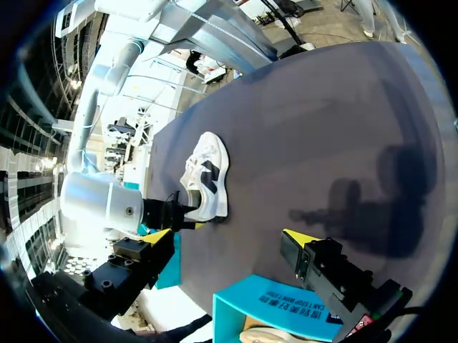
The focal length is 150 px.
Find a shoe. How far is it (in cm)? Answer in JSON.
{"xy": [206, 175], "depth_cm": 42.9}
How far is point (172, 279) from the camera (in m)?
0.579
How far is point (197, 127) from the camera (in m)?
0.642
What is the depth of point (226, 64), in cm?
74.3
